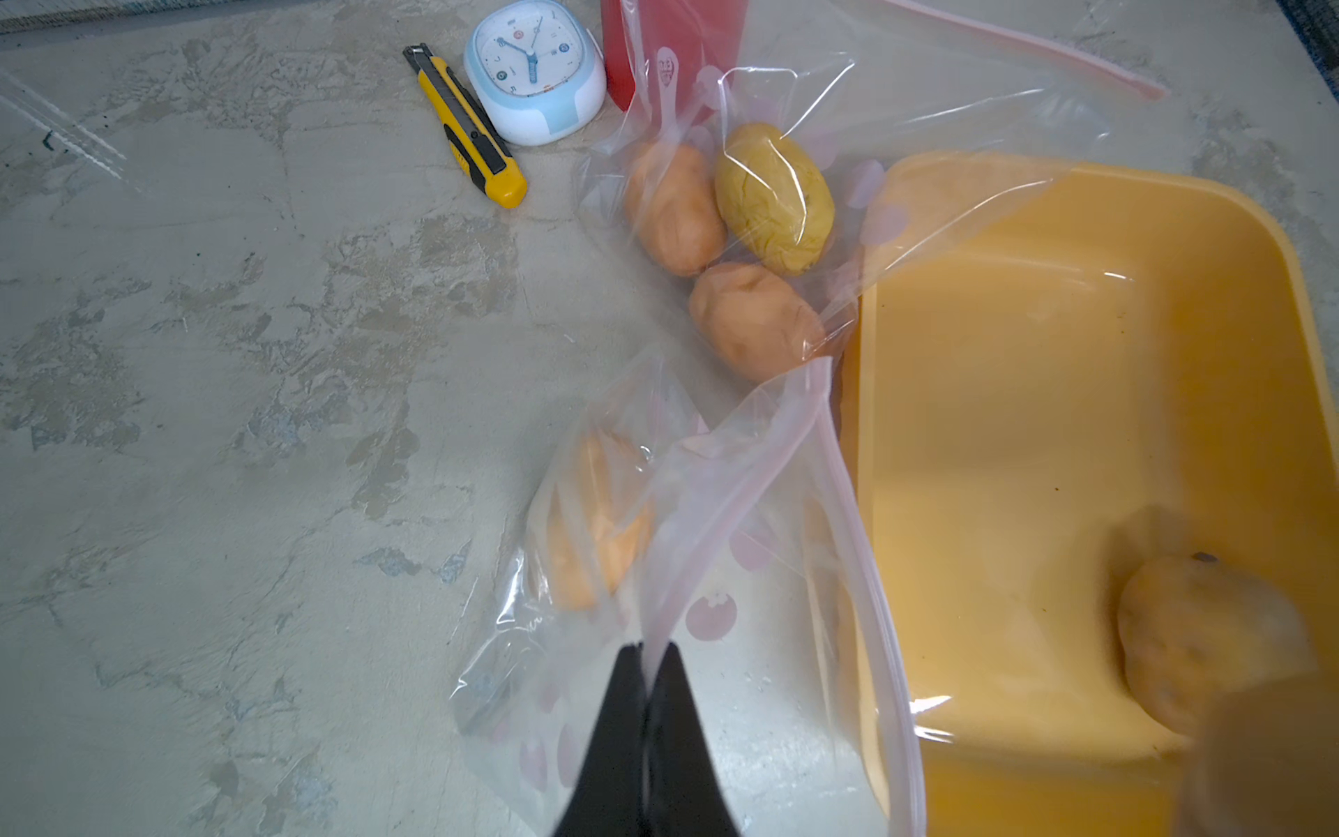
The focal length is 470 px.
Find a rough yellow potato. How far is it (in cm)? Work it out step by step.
Pixel: (774, 199)
Endpoints: (723, 148), (823, 246)
Size in pixels = √((823 - 723)² + (246 - 148)²) = 140 px
Real size ≈ 8.1 cm
Distance from the camera = focal length × real size / size in pixels = 470 × 8.1 / 140 = 27.2 cm
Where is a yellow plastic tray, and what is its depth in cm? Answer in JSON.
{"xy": [1090, 413], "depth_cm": 32.2}
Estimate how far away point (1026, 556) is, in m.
0.30
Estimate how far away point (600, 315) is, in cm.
33.9
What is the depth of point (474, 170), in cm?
34.9
